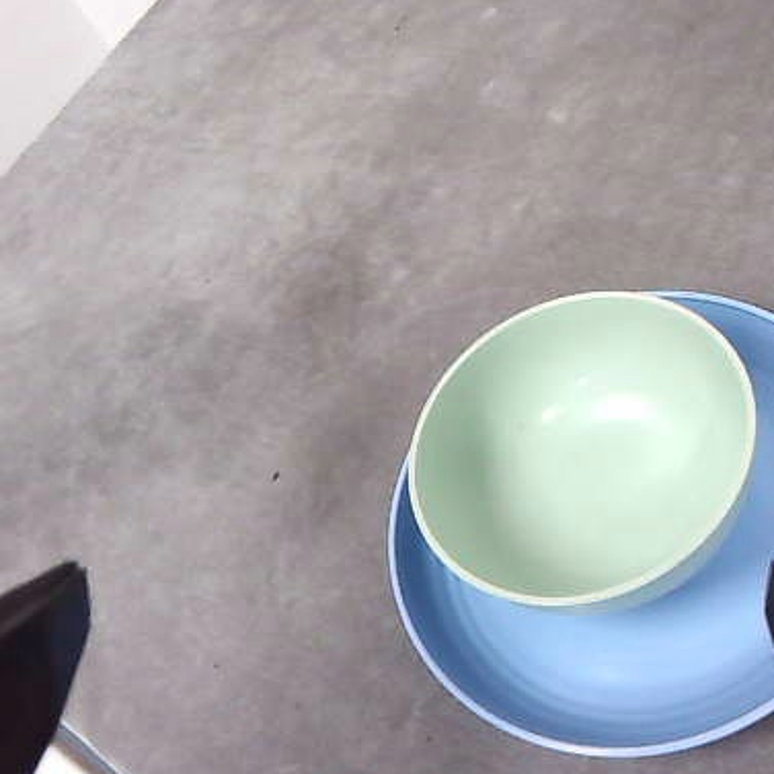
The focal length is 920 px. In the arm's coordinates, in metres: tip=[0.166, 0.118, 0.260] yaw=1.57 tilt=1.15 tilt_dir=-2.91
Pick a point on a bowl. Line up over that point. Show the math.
Bowl: pixel (584, 444)
Spot straight below the gripper: below the image
Offset right in the image ≈ -0.037 m
Offset up in the image ≈ 0.185 m
Image right, in the arm's axes = (cos(yaw), sin(yaw)) = (cos(1.57), sin(1.57)) = (0.001, 1.000)
Image up, in the arm's axes = (-sin(yaw), cos(yaw)) = (-1.000, 0.001)
Move = offset right × image right + offset up × image up = -0.037 × (0.001, 1.000) + 0.185 × (-1.000, 0.001) = (-0.185, -0.037) m
New position = tip + move = (0.166, 0.118) + (-0.185, -0.037) = (-0.019, 0.081) m
Length of the move = √((-0.185)² + (-0.037)²) = 0.189 m
Lined up already (within 0.02 m)? 0.189 ≥ 0.02, so no
